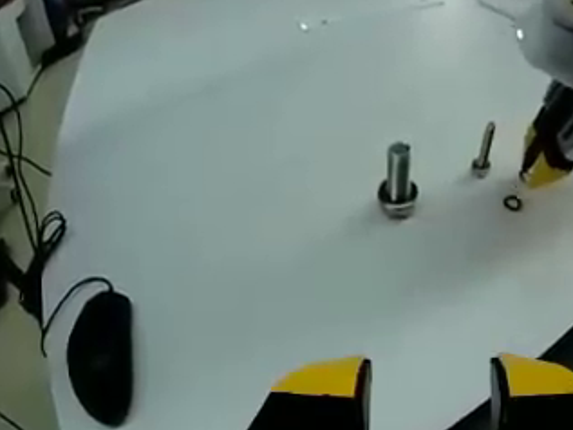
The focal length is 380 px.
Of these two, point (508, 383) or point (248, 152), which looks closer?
point (508, 383)

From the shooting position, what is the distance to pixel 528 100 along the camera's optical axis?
393mm

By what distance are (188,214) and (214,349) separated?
0.14 m

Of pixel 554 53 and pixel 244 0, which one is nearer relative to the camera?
pixel 554 53

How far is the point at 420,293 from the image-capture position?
0.900ft

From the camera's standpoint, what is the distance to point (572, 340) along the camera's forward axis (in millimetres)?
222

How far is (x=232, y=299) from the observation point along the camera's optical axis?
0.31 meters

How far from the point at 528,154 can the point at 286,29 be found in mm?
468

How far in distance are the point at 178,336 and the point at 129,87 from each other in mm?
444

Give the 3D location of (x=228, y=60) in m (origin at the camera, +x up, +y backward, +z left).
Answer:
(0.233, -0.565, 0.104)

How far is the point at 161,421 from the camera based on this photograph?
25.2 centimetres

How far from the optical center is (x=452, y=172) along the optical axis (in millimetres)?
341

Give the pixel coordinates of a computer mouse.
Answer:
[98,355]

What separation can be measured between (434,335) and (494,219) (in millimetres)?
123

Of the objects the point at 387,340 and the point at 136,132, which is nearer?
the point at 387,340

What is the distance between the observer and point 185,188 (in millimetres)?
396

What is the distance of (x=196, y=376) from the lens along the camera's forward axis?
0.888 ft

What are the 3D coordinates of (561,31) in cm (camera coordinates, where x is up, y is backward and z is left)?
(11.0, -16.1, -15.2)
